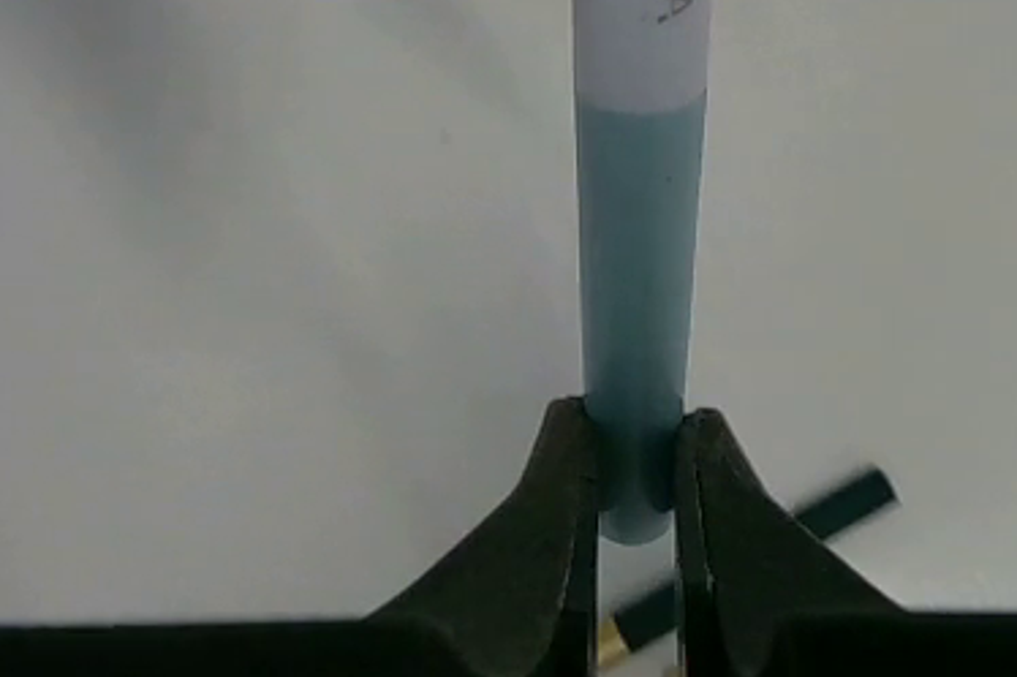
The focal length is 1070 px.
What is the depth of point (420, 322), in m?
0.362
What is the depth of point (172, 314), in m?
0.371
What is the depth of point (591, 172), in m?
0.114
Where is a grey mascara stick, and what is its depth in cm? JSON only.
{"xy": [643, 20], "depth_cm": 10.1}
